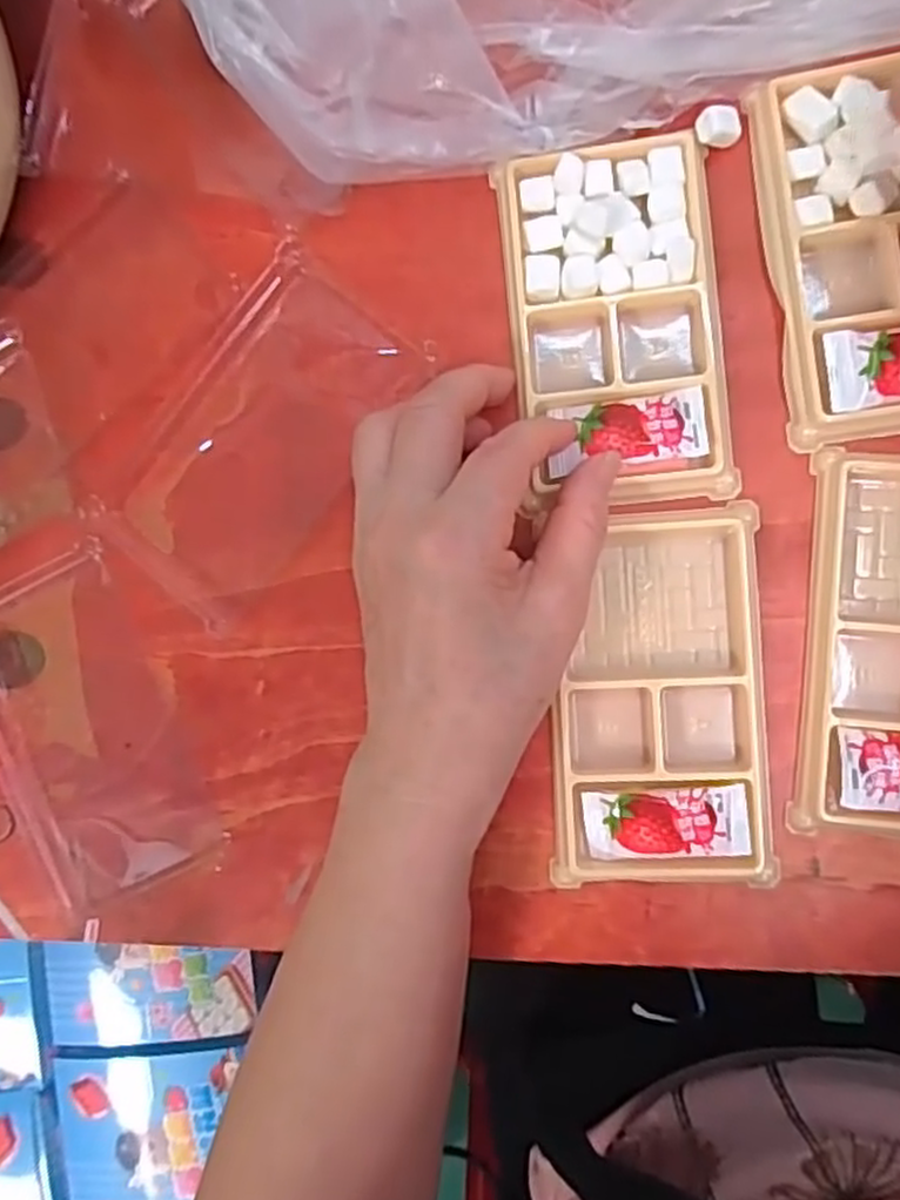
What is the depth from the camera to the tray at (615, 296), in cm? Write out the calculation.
Edge pixels: (594, 146), (635, 503)
True span parallel to the image plane ≈ 13.4 cm
Span in the image = √((635 − 594)² + (503 − 146)²) = 359 px
Focal length ≈ 820 px
Depth = focal length × true span ÷ span in the image = 820 × 13.4 ÷ 359 = 30.6 cm
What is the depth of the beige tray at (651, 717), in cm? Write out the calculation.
Edge pixels: (660, 513), (665, 881)
True span parallel to the image plane ≈ 13.4 cm
Span in the image = √((665 − 660)² + (881 − 513)²) = 368 px
Depth = focal length × true span ÷ span in the image = 820 × 13.4 ÷ 368 = 29.9 cm
